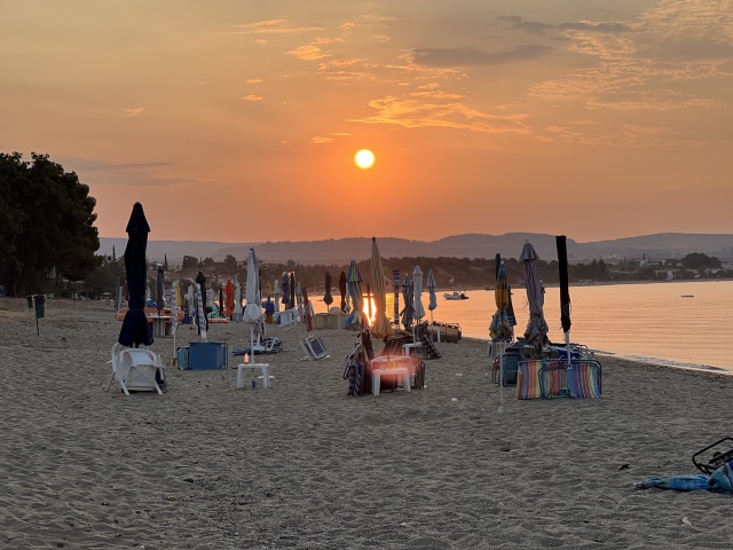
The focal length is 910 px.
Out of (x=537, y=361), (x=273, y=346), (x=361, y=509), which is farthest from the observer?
(x=273, y=346)

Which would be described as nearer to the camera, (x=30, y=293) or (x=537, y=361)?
(x=537, y=361)

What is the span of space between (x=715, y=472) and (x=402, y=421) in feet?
18.2

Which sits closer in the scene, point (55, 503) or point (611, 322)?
point (55, 503)

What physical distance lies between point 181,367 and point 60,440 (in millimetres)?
10435

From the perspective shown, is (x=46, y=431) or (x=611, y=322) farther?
(x=611, y=322)

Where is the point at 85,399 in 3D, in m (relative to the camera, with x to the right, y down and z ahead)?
(-4.33, 1.91, 14.02)

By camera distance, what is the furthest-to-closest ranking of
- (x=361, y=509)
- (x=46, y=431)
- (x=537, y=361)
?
(x=537, y=361)
(x=46, y=431)
(x=361, y=509)

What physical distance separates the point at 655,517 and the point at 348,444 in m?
4.61

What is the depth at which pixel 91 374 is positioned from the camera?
17.7m

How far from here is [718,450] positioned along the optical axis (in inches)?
395

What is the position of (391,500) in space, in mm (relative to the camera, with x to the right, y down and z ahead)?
(225, 2054, 8312)

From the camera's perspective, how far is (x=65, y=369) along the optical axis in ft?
59.4

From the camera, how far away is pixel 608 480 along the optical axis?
28.6 ft

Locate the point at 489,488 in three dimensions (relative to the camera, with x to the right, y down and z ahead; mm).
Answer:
(1167, 2024, 8633)

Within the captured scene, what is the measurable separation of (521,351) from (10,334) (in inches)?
694

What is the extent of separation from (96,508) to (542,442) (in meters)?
5.42

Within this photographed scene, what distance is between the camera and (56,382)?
52.1 ft

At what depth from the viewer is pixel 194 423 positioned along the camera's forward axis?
12523mm

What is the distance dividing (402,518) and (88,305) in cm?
5653

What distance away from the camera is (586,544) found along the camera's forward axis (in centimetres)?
668

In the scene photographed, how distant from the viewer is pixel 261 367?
17.0m

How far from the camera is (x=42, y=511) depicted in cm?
723
